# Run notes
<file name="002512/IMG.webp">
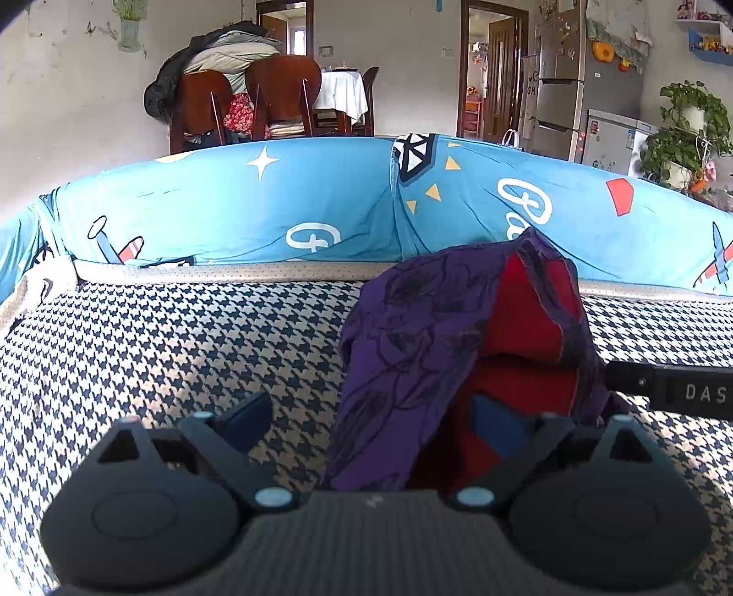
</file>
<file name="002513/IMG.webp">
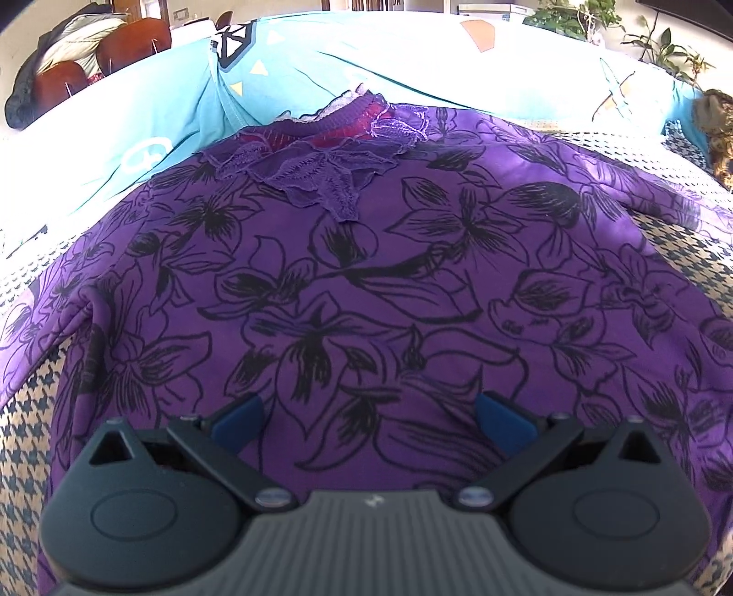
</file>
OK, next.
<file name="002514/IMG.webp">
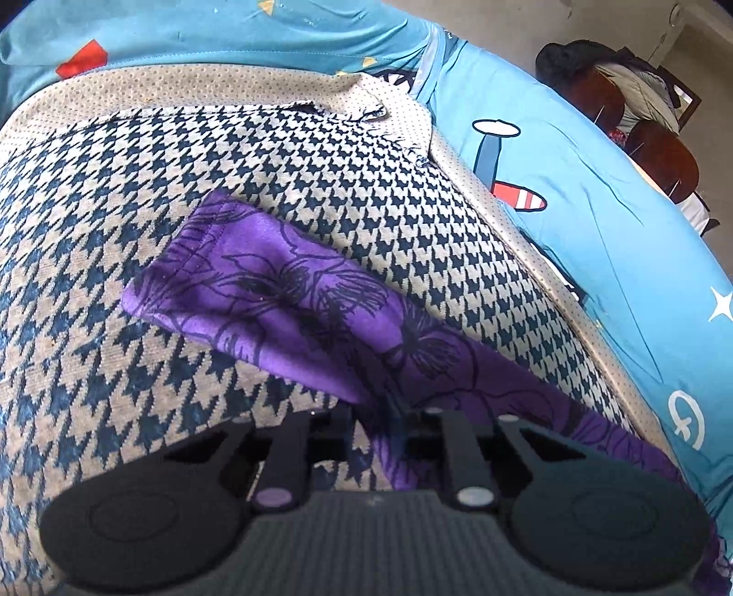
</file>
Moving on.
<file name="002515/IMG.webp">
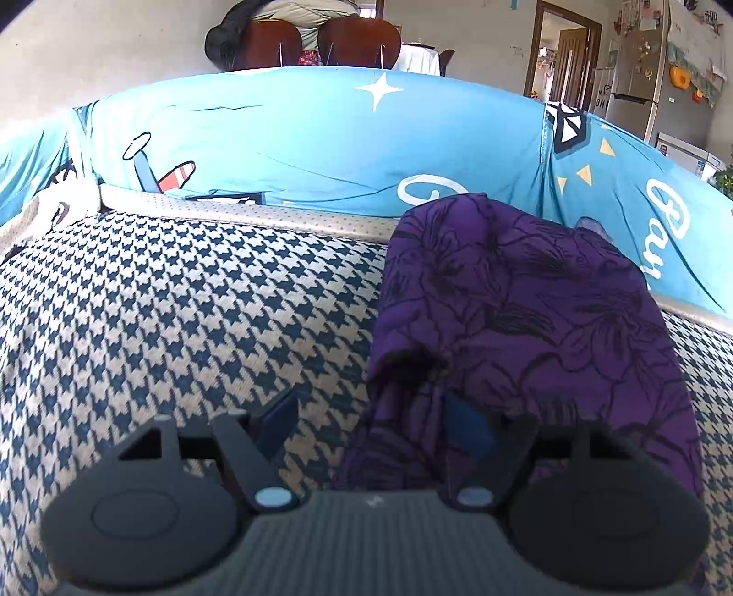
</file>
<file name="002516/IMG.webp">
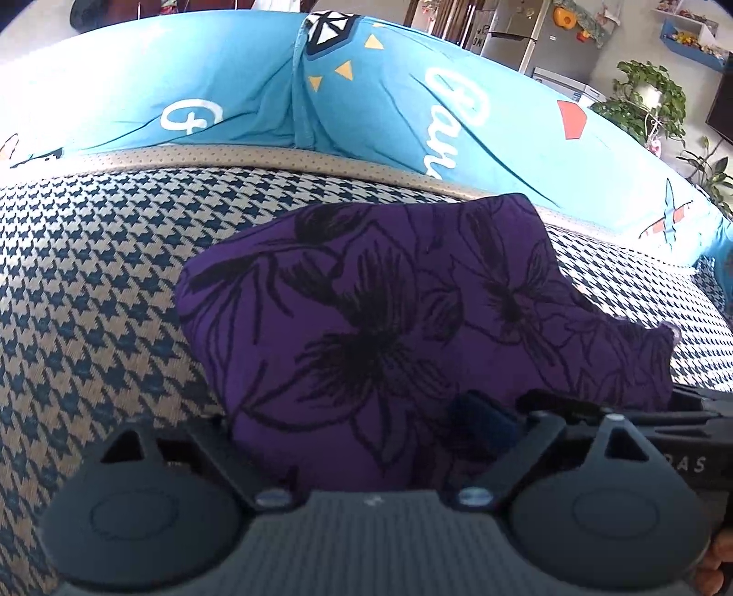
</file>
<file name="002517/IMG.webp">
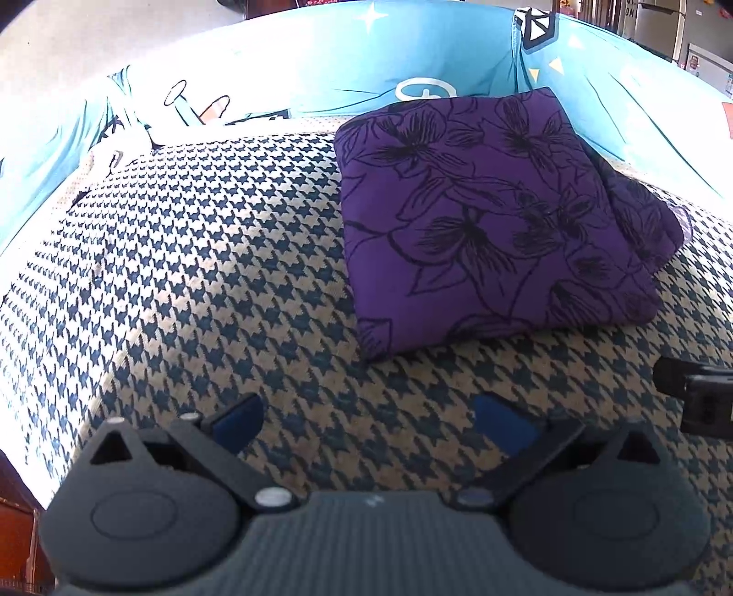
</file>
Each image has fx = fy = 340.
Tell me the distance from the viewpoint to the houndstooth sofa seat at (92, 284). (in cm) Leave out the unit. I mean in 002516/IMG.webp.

17.0

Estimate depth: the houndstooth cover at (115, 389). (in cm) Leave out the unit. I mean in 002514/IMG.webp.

11.9

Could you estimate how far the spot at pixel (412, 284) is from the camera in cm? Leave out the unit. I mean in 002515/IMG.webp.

20.3

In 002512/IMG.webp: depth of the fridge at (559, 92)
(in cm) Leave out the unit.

176.7

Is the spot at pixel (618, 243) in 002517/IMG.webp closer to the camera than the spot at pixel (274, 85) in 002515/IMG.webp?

Yes.

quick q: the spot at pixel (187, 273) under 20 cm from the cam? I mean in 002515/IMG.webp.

No.

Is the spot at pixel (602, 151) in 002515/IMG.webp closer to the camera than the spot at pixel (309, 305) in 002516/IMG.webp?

No.

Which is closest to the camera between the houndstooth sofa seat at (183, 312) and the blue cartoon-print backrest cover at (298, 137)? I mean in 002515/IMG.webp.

houndstooth sofa seat

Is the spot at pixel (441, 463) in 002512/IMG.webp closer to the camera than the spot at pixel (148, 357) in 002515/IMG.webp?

Yes.

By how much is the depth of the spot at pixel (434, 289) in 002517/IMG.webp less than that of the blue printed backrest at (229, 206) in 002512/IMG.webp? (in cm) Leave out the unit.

25.1

